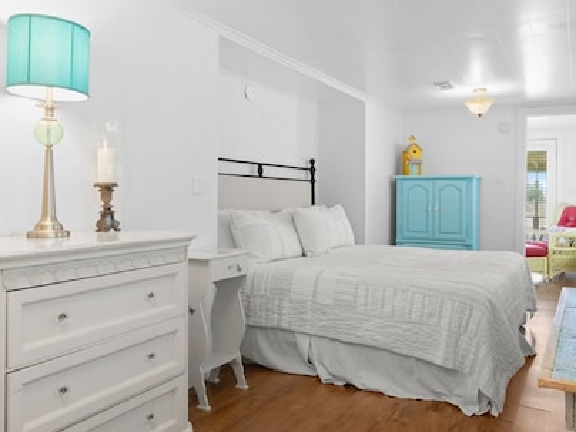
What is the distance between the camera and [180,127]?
3.08 metres

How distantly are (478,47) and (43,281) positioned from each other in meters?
3.21

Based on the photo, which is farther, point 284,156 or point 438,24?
point 284,156

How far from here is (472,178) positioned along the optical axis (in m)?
5.66

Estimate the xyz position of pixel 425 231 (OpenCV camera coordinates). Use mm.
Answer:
(1561, 177, 5876)

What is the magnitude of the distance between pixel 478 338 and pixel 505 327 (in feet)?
0.81

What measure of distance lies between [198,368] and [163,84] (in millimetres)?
1545

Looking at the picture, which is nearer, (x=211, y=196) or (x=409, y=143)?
(x=211, y=196)

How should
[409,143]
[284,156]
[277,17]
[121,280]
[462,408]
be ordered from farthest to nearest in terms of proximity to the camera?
[409,143]
[284,156]
[277,17]
[462,408]
[121,280]

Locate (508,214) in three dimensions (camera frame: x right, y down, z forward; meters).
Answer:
(2.58, -0.02, 6.01)

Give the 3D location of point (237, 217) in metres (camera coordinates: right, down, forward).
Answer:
(-0.35, 0.01, 3.74)

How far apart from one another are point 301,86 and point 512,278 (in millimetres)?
2550

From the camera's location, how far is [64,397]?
1.78 metres

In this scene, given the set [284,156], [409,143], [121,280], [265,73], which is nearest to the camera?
[121,280]

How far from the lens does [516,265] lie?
3.65 metres

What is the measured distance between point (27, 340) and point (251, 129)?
3.24 metres

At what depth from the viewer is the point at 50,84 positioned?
77.8 inches

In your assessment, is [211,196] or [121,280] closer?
[121,280]

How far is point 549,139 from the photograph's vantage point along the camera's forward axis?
27.4ft

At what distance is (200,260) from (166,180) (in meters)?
0.52

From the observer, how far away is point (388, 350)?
115 inches

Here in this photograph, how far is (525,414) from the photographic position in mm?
2594

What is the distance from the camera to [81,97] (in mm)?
2167
